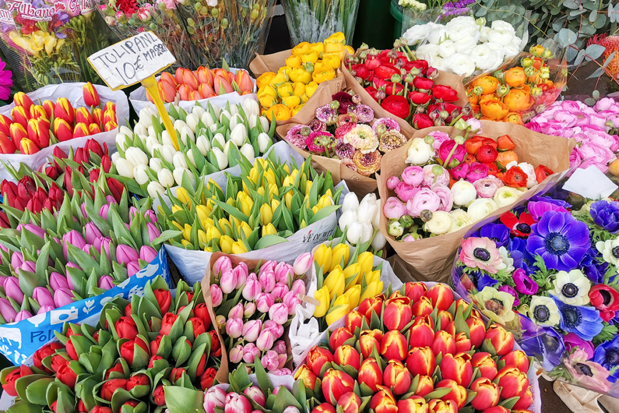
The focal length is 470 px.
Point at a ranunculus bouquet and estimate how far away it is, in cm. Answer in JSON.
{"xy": [456, 182], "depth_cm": 87.4}
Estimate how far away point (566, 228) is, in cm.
75.3
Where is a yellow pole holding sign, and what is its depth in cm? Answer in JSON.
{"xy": [160, 107], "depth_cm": 93.4}
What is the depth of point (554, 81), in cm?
118.5
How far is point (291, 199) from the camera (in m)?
0.884
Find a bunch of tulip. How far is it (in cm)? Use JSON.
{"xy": [249, 207], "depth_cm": 85.8}
